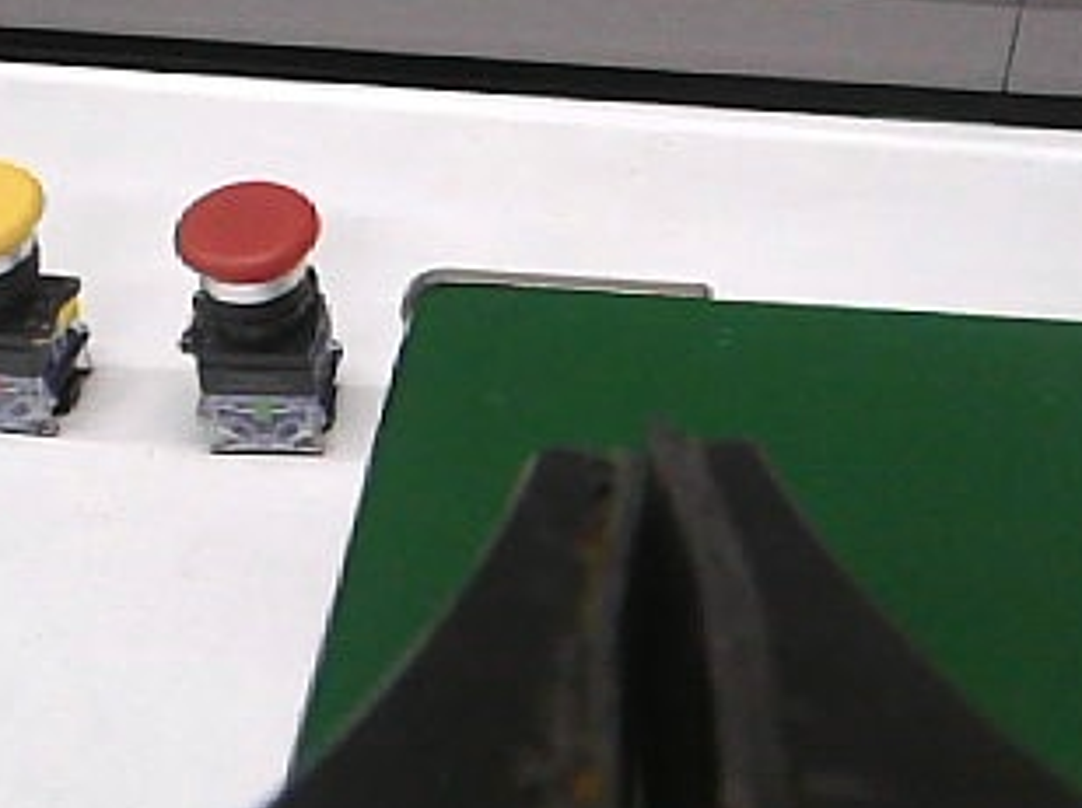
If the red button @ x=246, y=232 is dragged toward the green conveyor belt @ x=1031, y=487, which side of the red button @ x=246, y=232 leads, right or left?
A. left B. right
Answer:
B
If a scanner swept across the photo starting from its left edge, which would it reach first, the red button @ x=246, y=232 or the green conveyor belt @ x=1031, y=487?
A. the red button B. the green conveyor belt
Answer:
A
